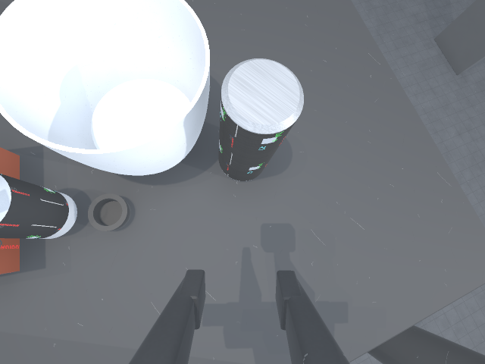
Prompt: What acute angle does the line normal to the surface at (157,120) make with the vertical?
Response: approximately 0 degrees

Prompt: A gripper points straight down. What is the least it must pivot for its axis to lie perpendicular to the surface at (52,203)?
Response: approximately 90 degrees

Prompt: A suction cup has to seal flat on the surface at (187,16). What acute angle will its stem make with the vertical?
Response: approximately 88 degrees

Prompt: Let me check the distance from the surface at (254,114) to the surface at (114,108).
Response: approximately 20 centimeters

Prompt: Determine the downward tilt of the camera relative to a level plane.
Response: approximately 76 degrees

